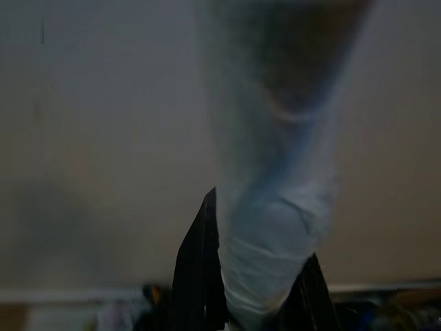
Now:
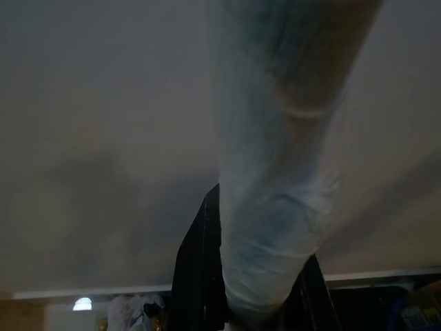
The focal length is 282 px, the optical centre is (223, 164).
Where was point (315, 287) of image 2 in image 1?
on the gripper
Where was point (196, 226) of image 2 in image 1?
on the gripper
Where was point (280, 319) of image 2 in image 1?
on the gripper
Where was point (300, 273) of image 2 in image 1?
on the gripper
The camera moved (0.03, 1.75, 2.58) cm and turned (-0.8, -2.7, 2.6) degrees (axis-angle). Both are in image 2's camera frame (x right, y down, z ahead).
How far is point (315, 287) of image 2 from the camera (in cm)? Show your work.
Match in image 1: it moves with the camera, so can't triangulate
Estimated depth: about 6.4 cm
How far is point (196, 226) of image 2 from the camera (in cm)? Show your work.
Match in image 1: it moves with the camera, so can't triangulate
Estimated depth: about 8.1 cm
